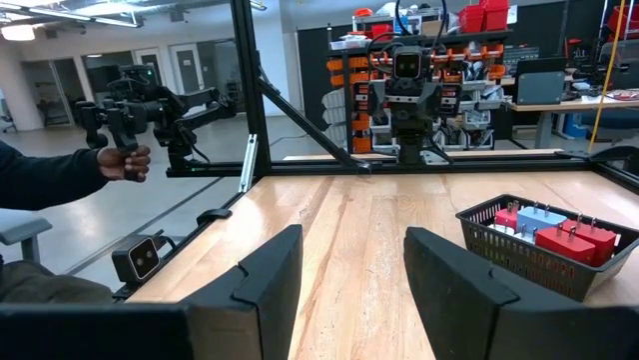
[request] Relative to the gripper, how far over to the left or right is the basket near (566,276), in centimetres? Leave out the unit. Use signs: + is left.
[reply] -23.8
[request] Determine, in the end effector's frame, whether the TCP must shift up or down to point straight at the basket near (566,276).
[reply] down
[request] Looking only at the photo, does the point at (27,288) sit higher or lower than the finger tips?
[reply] lower
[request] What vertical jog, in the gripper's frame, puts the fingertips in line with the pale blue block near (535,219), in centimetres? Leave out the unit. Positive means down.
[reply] 12.2
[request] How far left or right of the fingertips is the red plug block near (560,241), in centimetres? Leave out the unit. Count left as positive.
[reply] -24.3
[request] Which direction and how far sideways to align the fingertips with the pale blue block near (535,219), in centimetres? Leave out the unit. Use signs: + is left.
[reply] -24.8
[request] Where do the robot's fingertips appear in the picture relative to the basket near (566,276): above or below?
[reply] above
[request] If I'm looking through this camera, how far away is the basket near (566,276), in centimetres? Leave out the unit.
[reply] 32.3
